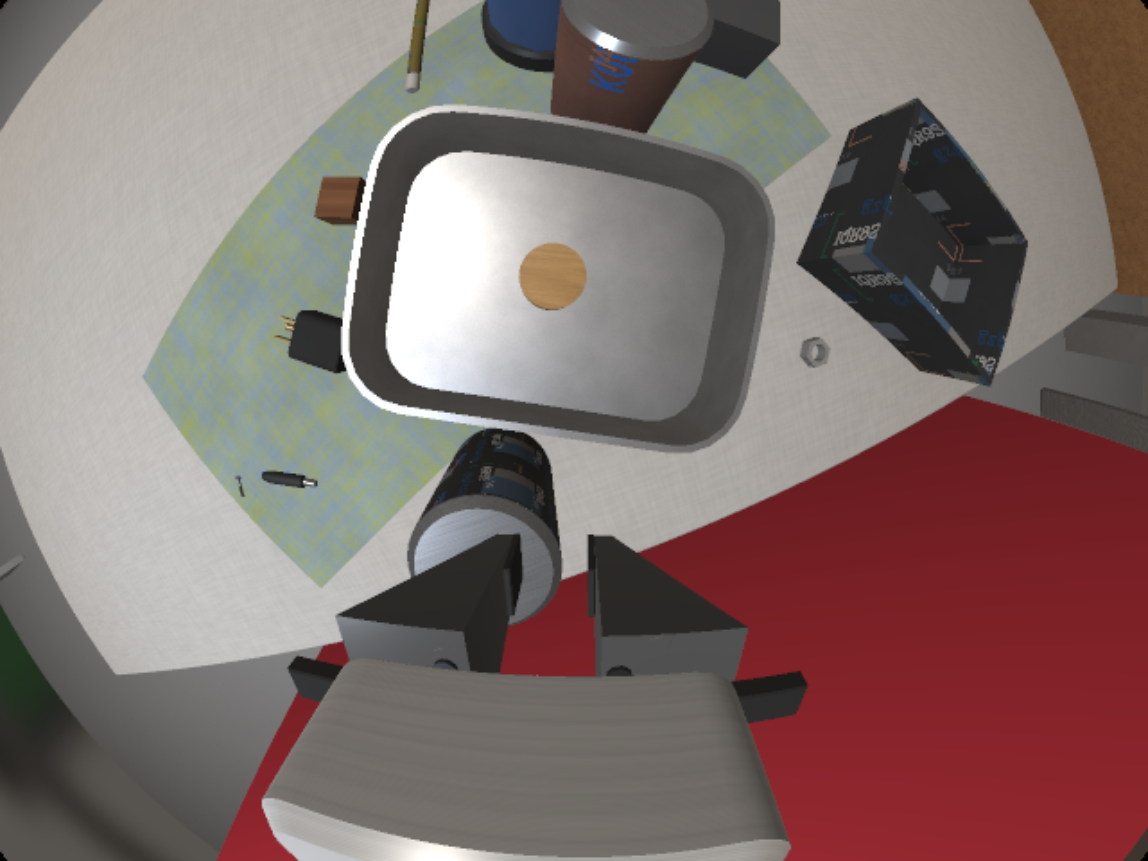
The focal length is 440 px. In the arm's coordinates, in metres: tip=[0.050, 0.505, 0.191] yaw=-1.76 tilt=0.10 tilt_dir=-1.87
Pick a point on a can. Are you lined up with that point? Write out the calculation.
Can: at (495, 506)
Where the gripper would land: (544, 444)
Error right in the image ~ -0.021 m
Error up in the image ~ 0.011 m, ignoring height (the point only appears below the landing spot because of the viewpoint)
Image right, in the arm's axes = (cos(yaw), sin(yaw)) = (cos(-1.76), sin(-1.76)) = (-0.188, -0.982)
Image up, in the arm's axes = (-sin(yaw), cos(yaw)) = (0.982, -0.188)
Move = error right * image right + error up * image up = -0.021 * (-0.188, -0.982) + 0.011 * (0.982, -0.188) = (0.015, 0.019) m
New position = tip + move = (0.050, 0.505) + (0.015, 0.019) = (0.065, 0.524) m
Length of the move = sqrt(0.015**2 + 0.019**2) = 0.024 m
Lined up (within 0.02 m)? 0.024 >= 0.02, so no
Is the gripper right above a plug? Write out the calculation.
Plug: at (287, 479)
Where the gripper would land: (544, 444)
Error right in the image ~ -0.187 m
Error up in the image ~ -0.017 m
Image right, in the arm's axes = (cos(yaw), sin(yaw)) = (cos(-1.76), sin(-1.76)) = (-0.188, -0.982)
Image up, in the arm's axes = (-sin(yaw), cos(yaw)) = (0.982, -0.188)
Move = error right * image right + error up * image up = -0.187 * (-0.188, -0.982) + (-0.017) * (0.982, -0.188) = (0.018, 0.187) m
New position = tip + move = (0.050, 0.505) + (0.018, 0.187) = (0.068, 0.692) m
Length of the move = sqrt(0.018**2 + 0.187**2) = 0.188 m
Lined up (within 0.02 m)? 0.188 >= 0.02, so no
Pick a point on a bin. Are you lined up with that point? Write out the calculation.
Bin: at (635, 309)
Where the gripper would land: (544, 444)
Error right in the image ~ 0.058 m
Error up in the image ~ 0.087 m
Image right, in the arm's axes = (cos(yaw), sin(yaw)) = (cos(-1.76), sin(-1.76)) = (-0.188, -0.982)
Image up, in the arm's axes = (-sin(yaw), cos(yaw)) = (0.982, -0.188)
Move = error right * image right + error up * image up = 0.058 * (-0.188, -0.982) + 0.087 * (0.982, -0.188) = (0.075, -0.073) m
New position = tip + move = (0.050, 0.505) + (0.075, -0.073) = (0.125, 0.432) m
Length of the move = sqrt(0.075**2 + (-0.073)**2) = 0.105 m
Lined up (within 0.02 m)? 0.105 >= 0.02, so no
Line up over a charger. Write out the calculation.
Charger: at (316, 339)
Where the gripper would land: (544, 444)
Error right in the image ~ -0.137 m
Error up in the image ~ 0.078 m
Image right, in the arm's axes = (cos(yaw), sin(yaw)) = (cos(-1.76), sin(-1.76)) = (-0.188, -0.982)
Image up, in the arm's axes = (-sin(yaw), cos(yaw)) = (0.982, -0.188)
Move = error right * image right + error up * image up = -0.137 * (-0.188, -0.982) + 0.078 * (0.982, -0.188) = (0.102, 0.120) m
New position = tip + move = (0.050, 0.505) + (0.102, 0.120) = (0.152, 0.625) m
Length of the move = sqrt(0.102**2 + 0.120**2) = 0.157 m
Lined up before moving (within 0.02 m)? 0.157 >= 0.02, so no
